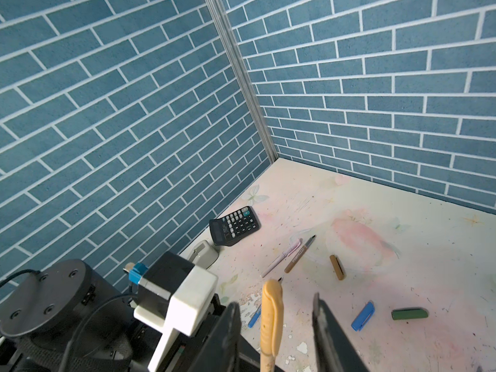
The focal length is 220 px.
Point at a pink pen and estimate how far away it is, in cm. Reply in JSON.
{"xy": [290, 250], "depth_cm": 59.3}
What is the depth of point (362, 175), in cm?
69.7
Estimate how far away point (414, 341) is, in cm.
38.0
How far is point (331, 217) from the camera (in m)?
0.62
